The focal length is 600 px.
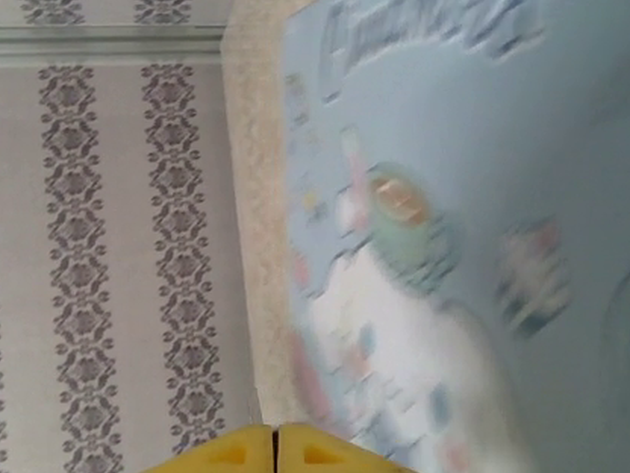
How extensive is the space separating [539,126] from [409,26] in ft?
0.13

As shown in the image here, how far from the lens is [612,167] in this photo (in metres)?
0.07

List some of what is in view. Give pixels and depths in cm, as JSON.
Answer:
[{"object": "lid", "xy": [548, 240], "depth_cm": 7.7}]

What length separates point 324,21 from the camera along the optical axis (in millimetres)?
150

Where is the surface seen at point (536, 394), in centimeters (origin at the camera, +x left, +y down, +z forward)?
(-3.0, 2.2, 8.3)

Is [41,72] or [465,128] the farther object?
[41,72]

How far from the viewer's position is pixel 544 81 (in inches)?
2.91

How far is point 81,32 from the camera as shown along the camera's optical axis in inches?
29.58

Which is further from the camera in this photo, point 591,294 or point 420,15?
point 420,15

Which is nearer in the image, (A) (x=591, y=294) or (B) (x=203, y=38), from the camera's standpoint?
(A) (x=591, y=294)

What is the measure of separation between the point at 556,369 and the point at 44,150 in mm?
782

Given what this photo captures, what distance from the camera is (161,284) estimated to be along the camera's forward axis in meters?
0.77

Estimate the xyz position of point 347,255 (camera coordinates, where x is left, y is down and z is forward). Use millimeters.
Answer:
(-8, 5, 149)

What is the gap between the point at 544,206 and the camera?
7.7 cm

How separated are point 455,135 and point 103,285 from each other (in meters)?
0.72

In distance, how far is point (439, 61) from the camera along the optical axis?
97 mm

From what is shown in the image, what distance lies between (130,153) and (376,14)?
0.71 metres

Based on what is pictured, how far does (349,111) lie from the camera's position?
139 mm
